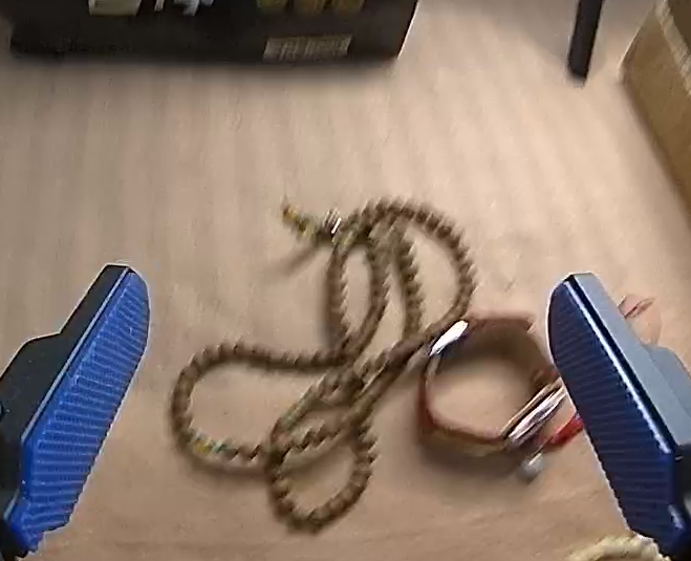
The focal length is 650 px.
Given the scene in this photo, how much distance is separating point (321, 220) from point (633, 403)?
225 millimetres

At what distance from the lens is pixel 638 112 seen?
0.36 meters

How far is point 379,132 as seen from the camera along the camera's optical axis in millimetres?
327

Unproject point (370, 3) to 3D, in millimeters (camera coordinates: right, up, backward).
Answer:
(13, 142, -311)

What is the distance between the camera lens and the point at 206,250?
0.932 ft

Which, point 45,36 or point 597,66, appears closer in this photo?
point 45,36

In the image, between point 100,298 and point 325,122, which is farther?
point 325,122

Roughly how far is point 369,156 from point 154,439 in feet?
0.56

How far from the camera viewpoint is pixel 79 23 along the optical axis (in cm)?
30.3

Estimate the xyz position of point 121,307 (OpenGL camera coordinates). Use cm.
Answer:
(-3.8, -0.6, -10.6)

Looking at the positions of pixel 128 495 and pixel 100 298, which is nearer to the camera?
pixel 100 298

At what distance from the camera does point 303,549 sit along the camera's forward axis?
0.23m

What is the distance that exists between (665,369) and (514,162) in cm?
25.5

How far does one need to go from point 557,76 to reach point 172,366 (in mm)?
278

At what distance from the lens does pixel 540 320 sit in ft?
0.94

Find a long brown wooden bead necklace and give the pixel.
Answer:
(341, 351)

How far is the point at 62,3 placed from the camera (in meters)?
0.29

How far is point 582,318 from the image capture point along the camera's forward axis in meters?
0.10
